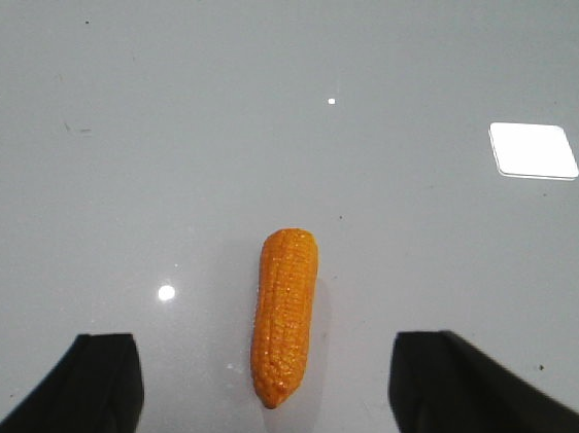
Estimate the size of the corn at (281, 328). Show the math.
Real size ~ 13.1 cm
Opposite edges: (274, 407), (292, 228)
Size in the image = sqrt((292 - 274)**2 + (407 - 228)**2) = 180 px
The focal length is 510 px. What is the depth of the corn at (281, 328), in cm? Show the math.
Depth = focal length * real size / size in the image = 510 * 13.1 / 180 = 37.1 cm
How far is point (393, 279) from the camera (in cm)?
40.6
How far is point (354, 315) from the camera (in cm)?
38.7
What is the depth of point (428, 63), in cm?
58.9
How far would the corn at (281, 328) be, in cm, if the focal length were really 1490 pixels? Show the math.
Depth = focal length * real size / size in the image = 1490 * 13.1 / 180 = 108.4 cm
